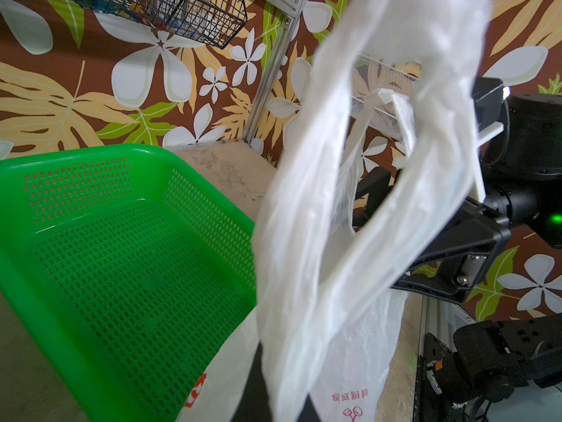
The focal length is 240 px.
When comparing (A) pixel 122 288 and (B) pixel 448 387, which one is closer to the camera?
(A) pixel 122 288

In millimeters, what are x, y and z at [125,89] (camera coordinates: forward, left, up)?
(468, 314, 230)

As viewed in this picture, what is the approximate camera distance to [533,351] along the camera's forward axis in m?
0.343

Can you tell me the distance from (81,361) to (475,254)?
30.6 cm

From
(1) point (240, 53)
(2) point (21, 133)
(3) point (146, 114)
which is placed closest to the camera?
(2) point (21, 133)

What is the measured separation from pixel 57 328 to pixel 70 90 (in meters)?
0.393

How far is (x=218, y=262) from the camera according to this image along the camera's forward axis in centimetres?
41.7

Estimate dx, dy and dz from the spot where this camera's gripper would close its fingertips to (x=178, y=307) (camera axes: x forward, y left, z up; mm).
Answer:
(246, 147, -81)

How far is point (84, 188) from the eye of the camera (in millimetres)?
355

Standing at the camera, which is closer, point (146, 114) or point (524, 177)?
point (524, 177)

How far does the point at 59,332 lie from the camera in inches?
7.68

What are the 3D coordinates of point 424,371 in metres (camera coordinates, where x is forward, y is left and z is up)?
(0.457, -0.272, -0.286)

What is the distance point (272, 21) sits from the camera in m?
0.657

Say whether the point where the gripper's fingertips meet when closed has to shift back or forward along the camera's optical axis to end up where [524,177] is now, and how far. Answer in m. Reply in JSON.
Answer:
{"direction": "forward", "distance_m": 0.109}

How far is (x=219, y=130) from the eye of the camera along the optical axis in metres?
0.764

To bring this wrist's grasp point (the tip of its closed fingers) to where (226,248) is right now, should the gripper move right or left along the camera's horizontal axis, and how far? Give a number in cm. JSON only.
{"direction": "left", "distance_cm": 9.3}

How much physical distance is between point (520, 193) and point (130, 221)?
506 millimetres

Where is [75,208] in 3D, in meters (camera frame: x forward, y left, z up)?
(0.356, 0.315, 0.004)

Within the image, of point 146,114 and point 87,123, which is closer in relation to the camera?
point 87,123

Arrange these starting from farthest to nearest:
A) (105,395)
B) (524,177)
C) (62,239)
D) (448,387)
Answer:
(448,387)
(62,239)
(524,177)
(105,395)

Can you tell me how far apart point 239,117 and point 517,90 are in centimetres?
71.0

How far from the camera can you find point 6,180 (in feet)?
0.901

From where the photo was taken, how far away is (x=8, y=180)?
276 mm

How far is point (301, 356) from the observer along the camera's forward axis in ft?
0.214

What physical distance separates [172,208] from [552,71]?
77.0 cm

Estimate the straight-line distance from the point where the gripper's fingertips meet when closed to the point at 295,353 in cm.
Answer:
3.4

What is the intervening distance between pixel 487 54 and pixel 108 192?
0.784 m
